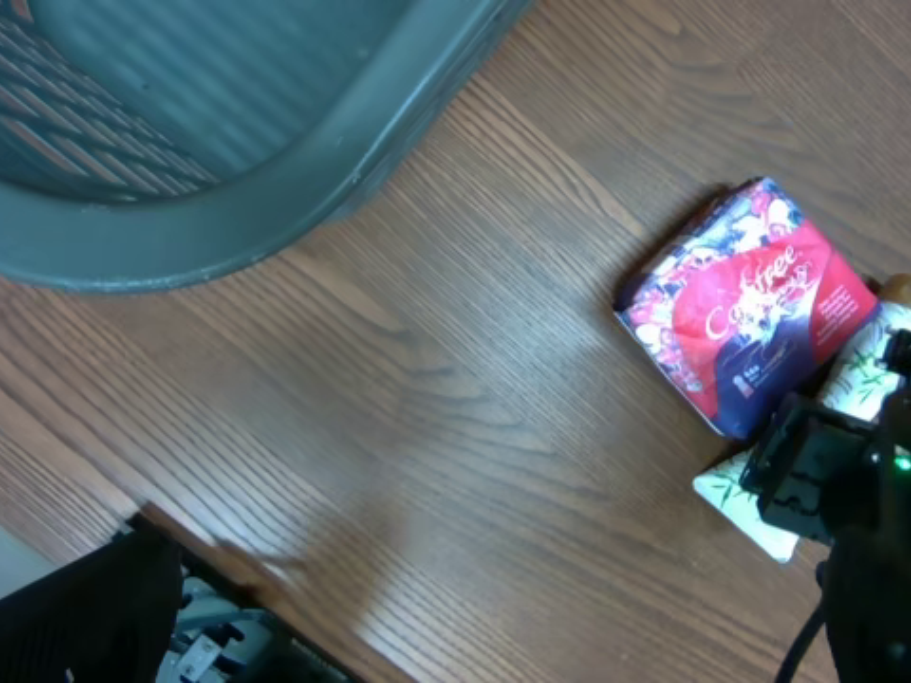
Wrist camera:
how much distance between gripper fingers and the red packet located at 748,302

327 millimetres

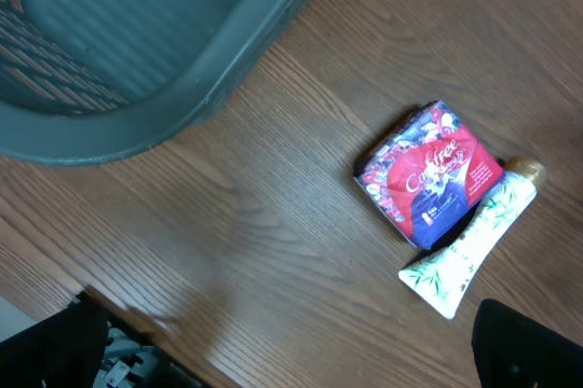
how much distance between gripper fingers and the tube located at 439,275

360 millimetres

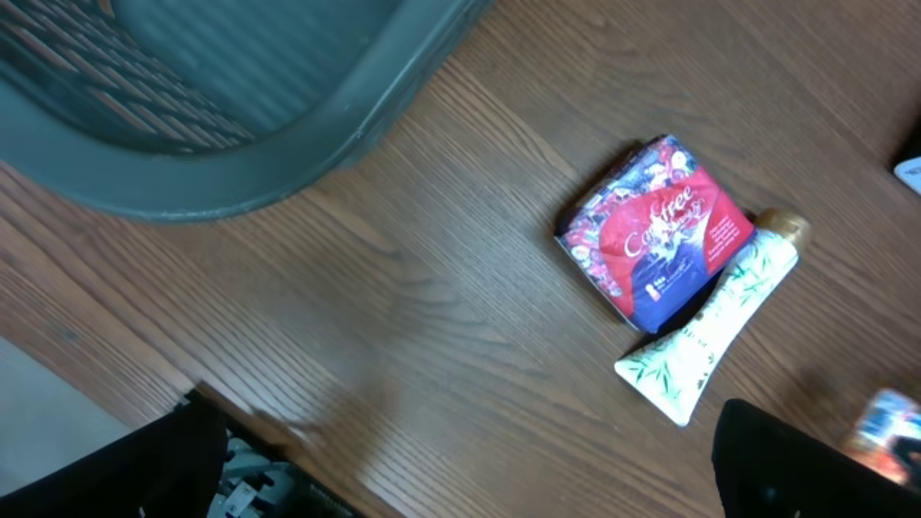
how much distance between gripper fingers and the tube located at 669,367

360 millimetres

